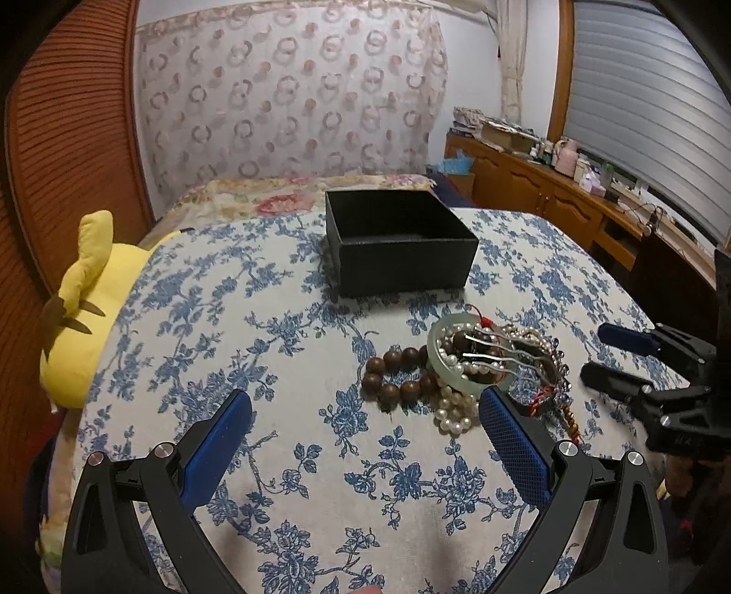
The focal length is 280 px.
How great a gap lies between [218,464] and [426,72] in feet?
7.941

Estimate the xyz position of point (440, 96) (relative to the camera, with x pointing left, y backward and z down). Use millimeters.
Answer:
(-594, -1687, -1697)

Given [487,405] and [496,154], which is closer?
[487,405]

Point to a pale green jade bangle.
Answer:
[437,361]

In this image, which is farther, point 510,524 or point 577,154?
point 577,154

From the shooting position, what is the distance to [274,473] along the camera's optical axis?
0.141 m

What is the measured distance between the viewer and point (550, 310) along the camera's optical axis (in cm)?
26.1

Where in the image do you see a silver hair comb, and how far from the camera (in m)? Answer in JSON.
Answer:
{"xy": [498, 354], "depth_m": 0.187}

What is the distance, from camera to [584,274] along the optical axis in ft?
1.071

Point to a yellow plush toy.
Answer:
[87,301]

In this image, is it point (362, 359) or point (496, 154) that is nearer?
point (362, 359)

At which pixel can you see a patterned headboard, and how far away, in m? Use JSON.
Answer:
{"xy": [293, 96], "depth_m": 1.504}

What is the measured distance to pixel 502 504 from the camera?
5.02 inches

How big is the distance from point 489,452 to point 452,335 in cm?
8.9

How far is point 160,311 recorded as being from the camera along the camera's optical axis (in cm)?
22.9

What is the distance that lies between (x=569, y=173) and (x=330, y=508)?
1.904 metres

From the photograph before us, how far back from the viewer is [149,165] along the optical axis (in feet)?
4.725

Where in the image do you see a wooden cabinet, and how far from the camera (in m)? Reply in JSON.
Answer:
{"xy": [548, 201], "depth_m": 1.225}

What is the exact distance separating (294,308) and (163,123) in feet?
7.208

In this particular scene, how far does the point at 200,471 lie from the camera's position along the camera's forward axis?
0.207 feet

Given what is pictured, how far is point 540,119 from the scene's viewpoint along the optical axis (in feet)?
4.633

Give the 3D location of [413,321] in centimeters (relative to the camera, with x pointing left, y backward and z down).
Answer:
(-4.1, -23.8, 0.9)

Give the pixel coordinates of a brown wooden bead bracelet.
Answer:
[395,375]
